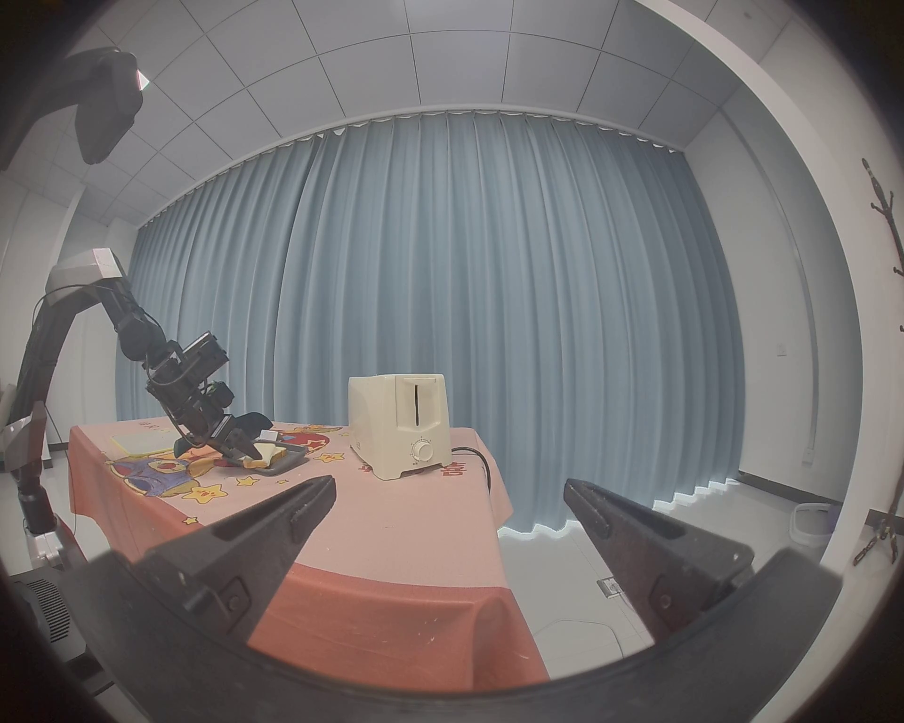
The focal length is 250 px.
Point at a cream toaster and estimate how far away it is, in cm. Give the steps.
Location: (397, 413)
Edge pixels: (395, 374), (403, 471)
Span in the image = √((403 - 395)² + (471 - 374)²) = 97 px
Real span ≈ 15.2 cm
Distance = focal length × real span / span in the image = 250 × 15.2 / 97 = 39.2 cm
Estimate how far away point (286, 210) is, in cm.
133.7
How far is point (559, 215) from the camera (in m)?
1.275
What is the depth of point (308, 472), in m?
0.354
